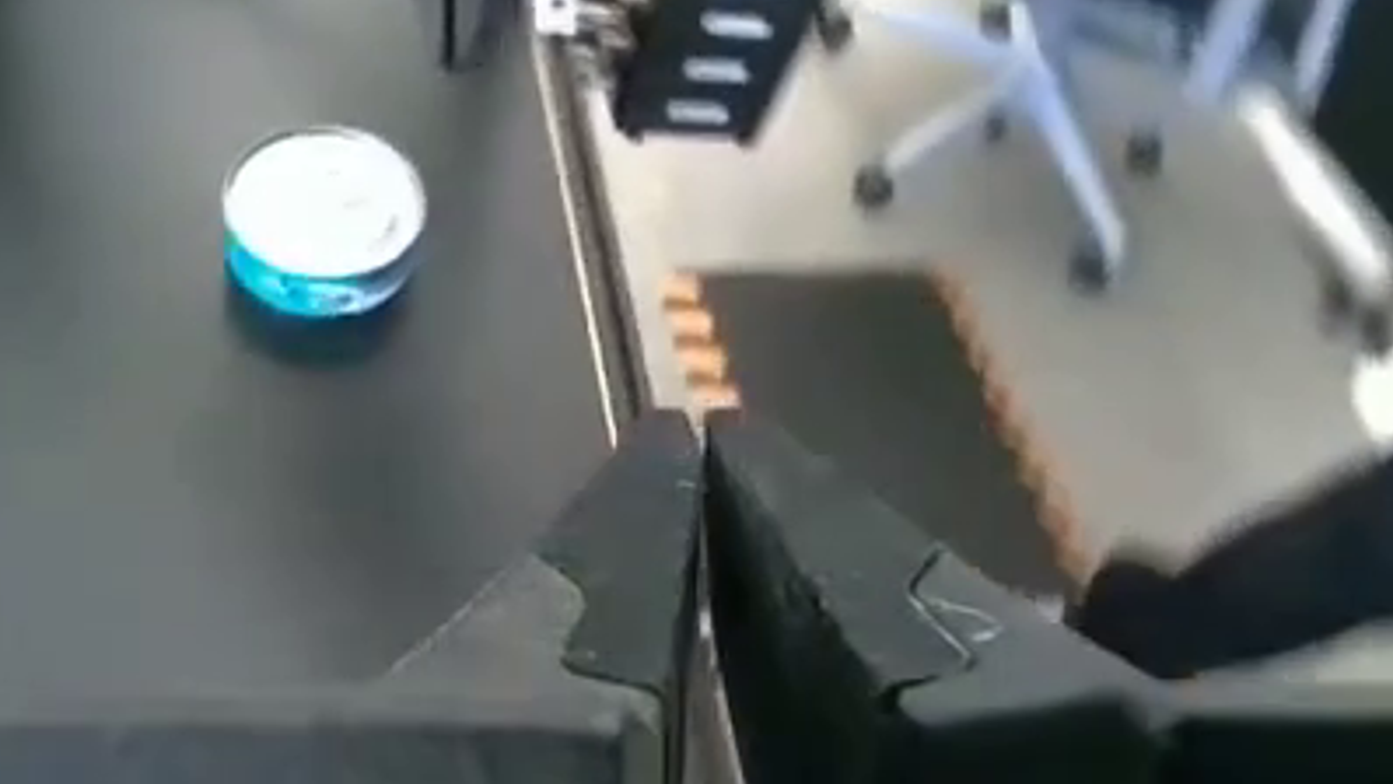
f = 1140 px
Input: Does the blue-sided tin at x=327, y=229 fit in 20 centimeters of space side to side?
Output: Yes
Input: How far away from the viewer does the blue-sided tin at x=327, y=229 sit (centimeters)? Roughly is fine. Number only.
Output: 48
